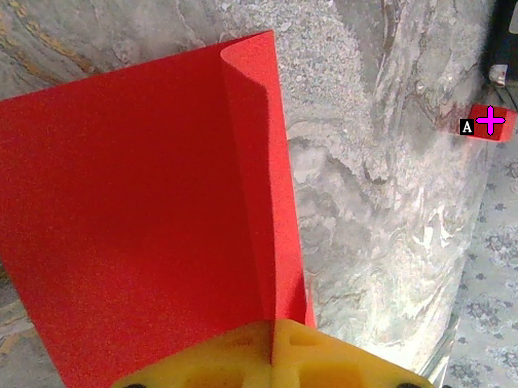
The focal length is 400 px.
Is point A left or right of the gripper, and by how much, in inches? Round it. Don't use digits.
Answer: eight inches right
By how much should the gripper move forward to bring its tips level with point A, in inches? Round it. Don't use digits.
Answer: eleven inches
